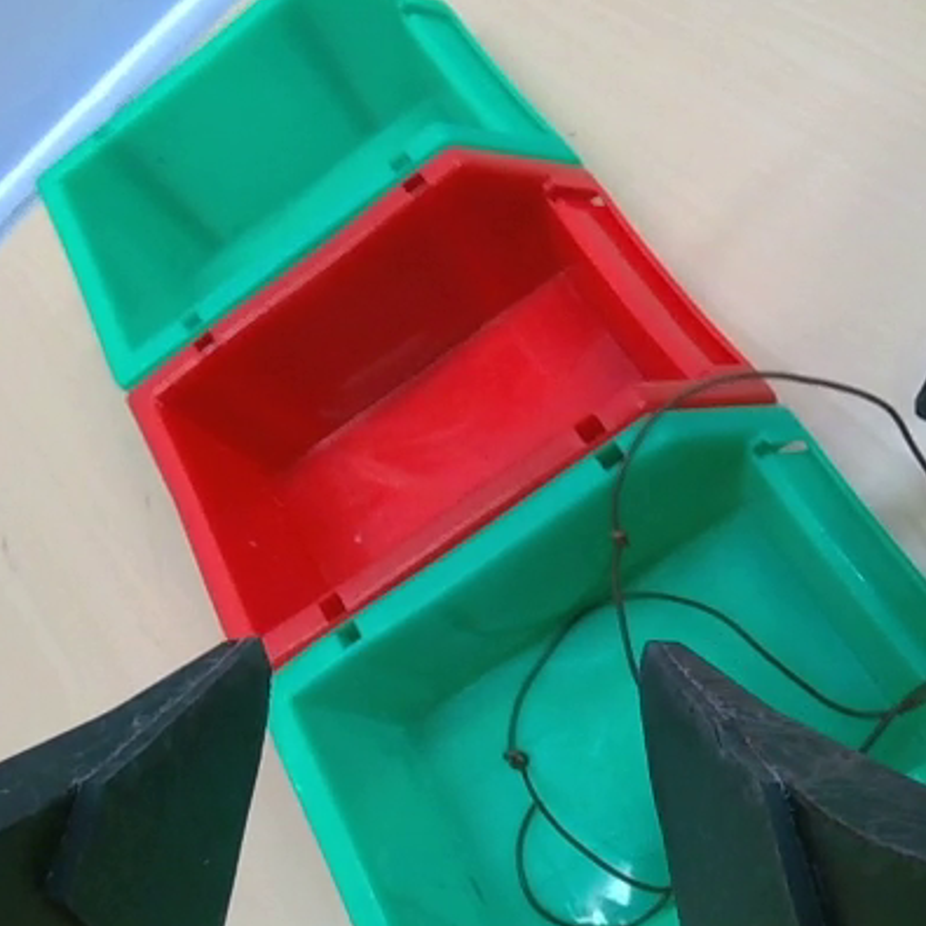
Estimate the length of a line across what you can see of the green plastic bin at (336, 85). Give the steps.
True size ≈ 17.8 cm
Opposite edges: (69, 254), (476, 47)
Apparent size = sqrt((476 - 69)^2 + (254 - 47)^2) = 457 px
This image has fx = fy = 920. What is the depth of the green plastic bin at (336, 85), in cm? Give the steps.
Distance = focal length * true size / apparent size = 920 * 17.8 / 457 = 35.8 cm
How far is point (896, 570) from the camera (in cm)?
25.9
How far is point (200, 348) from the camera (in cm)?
30.8
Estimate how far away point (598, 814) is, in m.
0.298
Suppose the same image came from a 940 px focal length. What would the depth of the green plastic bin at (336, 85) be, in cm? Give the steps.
Distance = focal length * true size / apparent size = 940 * 17.8 / 457 = 36.6 cm
